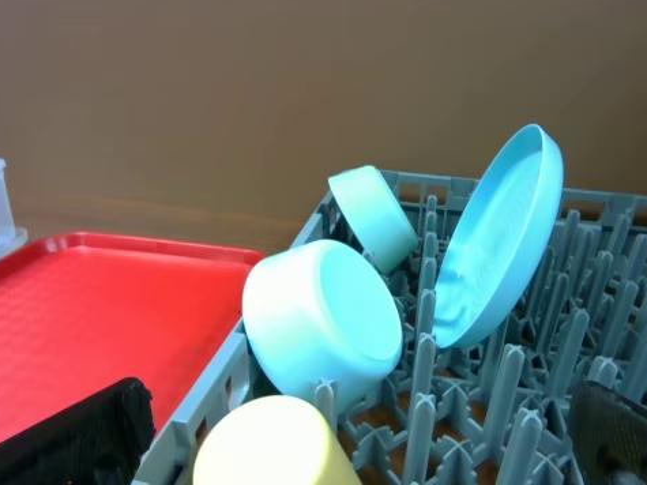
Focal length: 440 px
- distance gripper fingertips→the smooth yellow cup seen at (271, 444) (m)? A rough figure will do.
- 0.10 metres.
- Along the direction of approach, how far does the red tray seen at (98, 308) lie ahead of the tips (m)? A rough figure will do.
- 0.29 metres.
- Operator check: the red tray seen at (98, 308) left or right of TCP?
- Left.
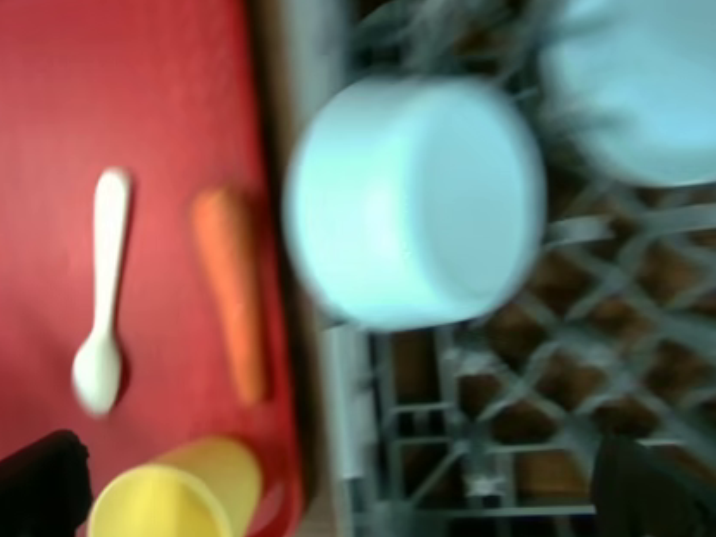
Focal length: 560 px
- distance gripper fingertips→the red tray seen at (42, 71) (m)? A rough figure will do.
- 0.38 metres.
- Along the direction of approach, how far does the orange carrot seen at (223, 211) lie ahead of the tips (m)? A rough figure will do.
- 0.23 metres.
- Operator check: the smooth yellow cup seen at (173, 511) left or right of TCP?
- Left.
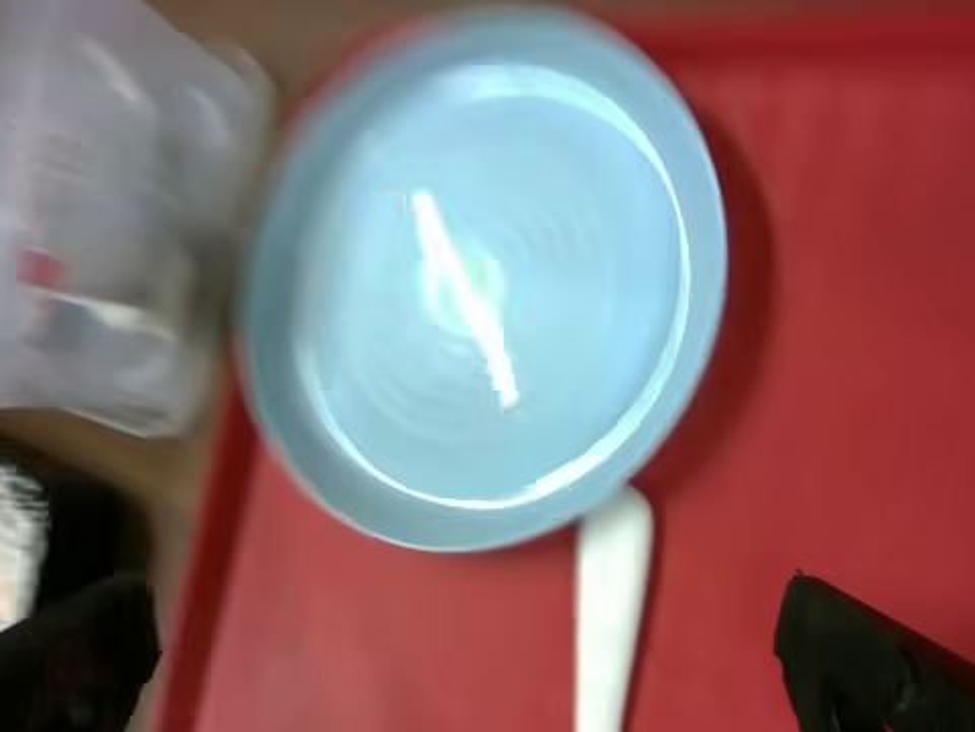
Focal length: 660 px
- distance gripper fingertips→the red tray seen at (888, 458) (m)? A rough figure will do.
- 0.14 metres.
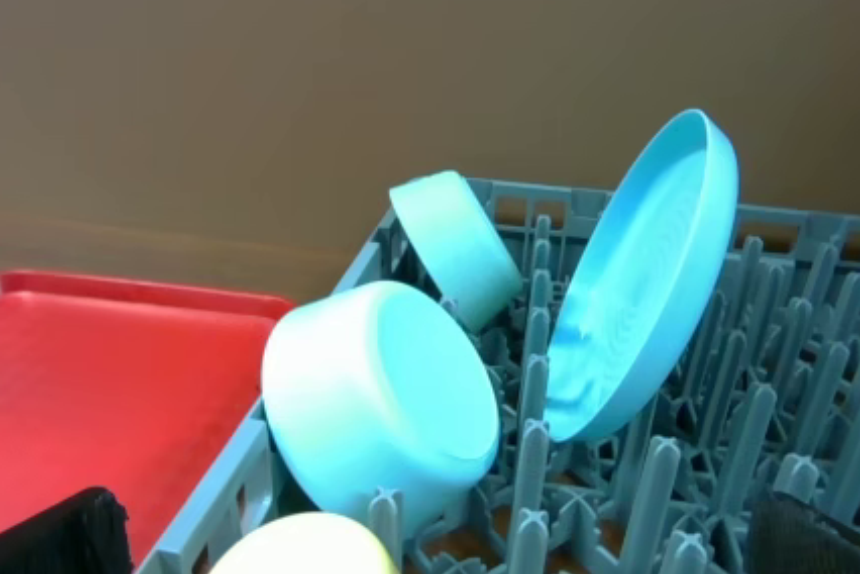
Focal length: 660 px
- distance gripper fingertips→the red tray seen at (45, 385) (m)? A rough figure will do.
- 0.43 metres.
